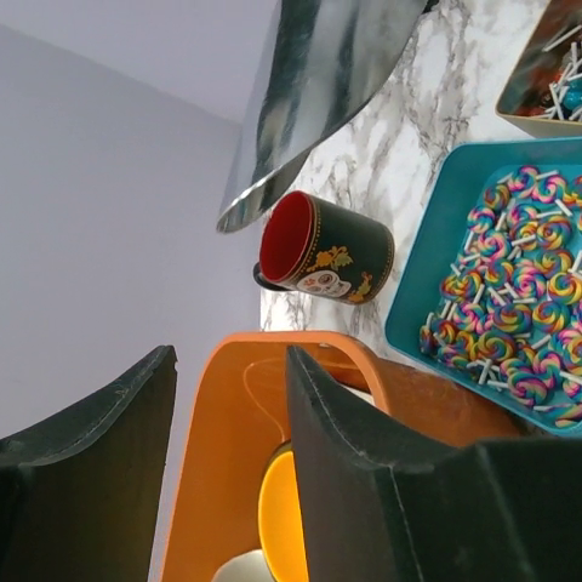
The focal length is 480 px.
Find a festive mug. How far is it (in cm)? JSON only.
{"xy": [324, 249], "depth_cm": 47.7}
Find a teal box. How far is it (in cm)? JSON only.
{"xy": [469, 164], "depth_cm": 40.8}
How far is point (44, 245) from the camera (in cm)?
62.3
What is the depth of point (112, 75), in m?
0.777
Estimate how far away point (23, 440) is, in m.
0.078
